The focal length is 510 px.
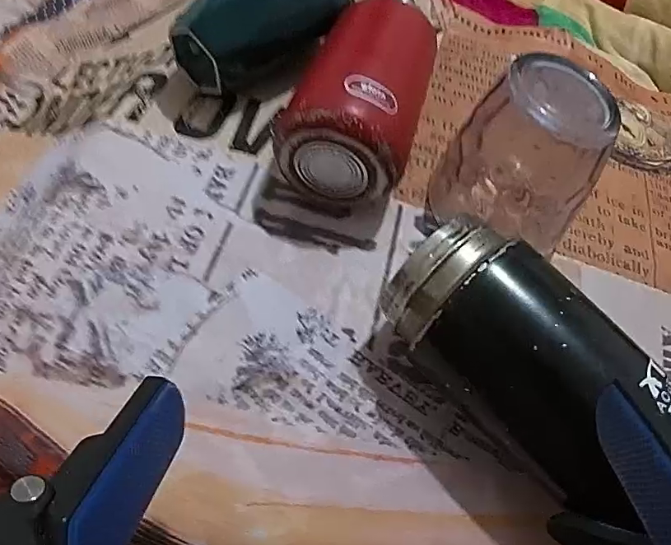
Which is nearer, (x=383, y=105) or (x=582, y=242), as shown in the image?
(x=383, y=105)

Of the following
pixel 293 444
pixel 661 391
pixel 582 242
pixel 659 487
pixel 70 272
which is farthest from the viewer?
pixel 582 242

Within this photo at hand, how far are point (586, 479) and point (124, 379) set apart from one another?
17.4 centimetres

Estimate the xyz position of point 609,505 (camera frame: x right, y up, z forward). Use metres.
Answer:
(0.088, -0.080, 0.137)

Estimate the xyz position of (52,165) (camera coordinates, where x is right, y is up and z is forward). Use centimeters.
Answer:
(-16.6, 5.8, 25.6)

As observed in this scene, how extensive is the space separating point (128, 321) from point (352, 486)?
0.113m

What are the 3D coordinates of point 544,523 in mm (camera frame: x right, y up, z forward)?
(83, -106, 179)

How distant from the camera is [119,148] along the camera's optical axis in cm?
24.6

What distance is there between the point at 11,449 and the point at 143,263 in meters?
0.103

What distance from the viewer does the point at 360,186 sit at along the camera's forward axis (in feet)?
0.718

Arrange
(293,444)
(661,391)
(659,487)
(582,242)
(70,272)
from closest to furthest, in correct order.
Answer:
(659,487) → (661,391) → (293,444) → (70,272) → (582,242)

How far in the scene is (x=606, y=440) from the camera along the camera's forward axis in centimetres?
10.0

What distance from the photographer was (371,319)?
0.709 ft

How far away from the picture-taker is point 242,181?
244mm

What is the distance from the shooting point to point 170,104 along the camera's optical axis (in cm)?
26.5

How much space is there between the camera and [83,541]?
70mm

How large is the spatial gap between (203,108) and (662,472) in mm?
267

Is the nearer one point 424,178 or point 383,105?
point 383,105

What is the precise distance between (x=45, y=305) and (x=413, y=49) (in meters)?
0.211

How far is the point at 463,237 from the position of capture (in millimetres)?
165

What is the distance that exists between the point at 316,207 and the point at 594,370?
0.148 m

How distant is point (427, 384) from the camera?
0.205 meters

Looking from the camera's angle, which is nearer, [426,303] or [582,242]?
[426,303]
